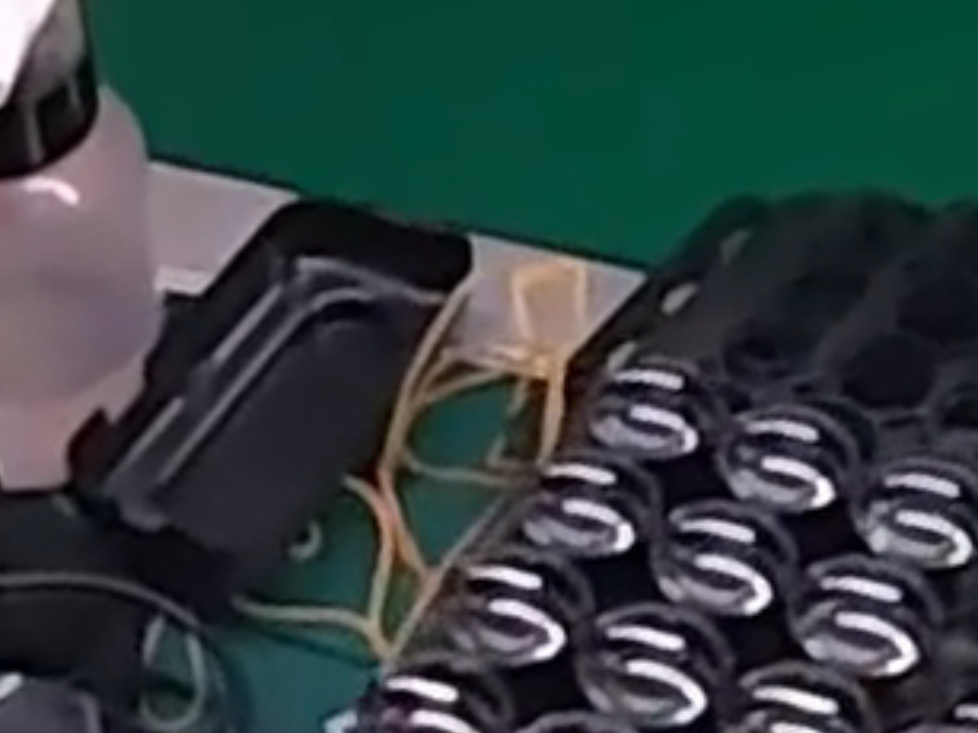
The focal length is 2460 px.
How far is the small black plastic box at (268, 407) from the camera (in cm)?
55.8
